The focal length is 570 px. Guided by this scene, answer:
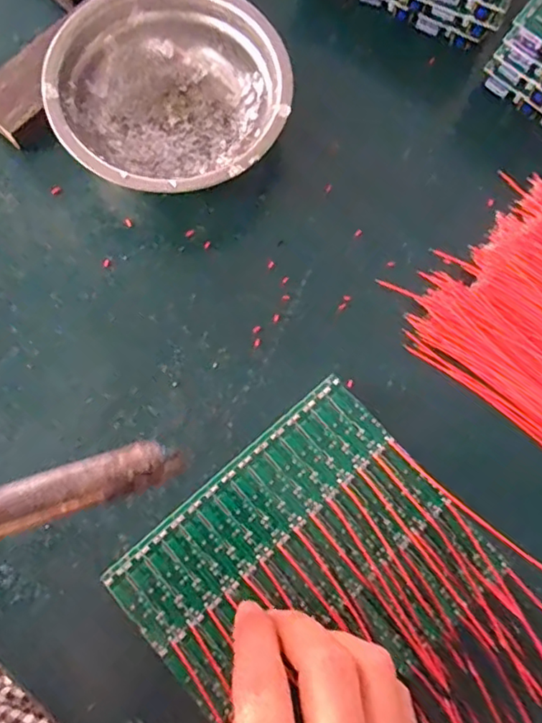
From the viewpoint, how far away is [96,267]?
315 mm

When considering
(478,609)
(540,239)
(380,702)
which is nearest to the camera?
(380,702)

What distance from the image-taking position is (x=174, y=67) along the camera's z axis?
0.34 metres

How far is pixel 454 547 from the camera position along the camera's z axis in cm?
27.8

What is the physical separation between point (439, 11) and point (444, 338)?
0.652 feet

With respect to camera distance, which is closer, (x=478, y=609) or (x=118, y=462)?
(x=118, y=462)

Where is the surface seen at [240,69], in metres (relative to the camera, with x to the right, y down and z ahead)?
(-0.018, -0.173, 0.337)

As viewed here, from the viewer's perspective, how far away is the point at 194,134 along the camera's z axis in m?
0.34

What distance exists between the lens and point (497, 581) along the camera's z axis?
0.27m

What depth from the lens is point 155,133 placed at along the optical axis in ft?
1.10

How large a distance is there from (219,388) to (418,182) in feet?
0.56

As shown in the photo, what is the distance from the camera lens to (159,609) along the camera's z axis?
0.859ft

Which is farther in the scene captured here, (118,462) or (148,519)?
(148,519)

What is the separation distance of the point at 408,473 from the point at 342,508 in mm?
37

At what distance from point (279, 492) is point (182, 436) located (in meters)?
0.06

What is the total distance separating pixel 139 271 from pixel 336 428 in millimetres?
140

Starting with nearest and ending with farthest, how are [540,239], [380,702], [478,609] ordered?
1. [380,702]
2. [478,609]
3. [540,239]

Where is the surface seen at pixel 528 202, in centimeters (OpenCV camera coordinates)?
(14.7, -9.1, 33.0)

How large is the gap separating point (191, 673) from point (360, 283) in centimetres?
21.5

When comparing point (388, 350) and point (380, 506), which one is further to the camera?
point (388, 350)

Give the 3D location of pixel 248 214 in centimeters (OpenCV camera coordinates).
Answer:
(-1.3, -8.6, 33.1)

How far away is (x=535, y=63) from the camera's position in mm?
321

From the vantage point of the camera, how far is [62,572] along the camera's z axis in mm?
277
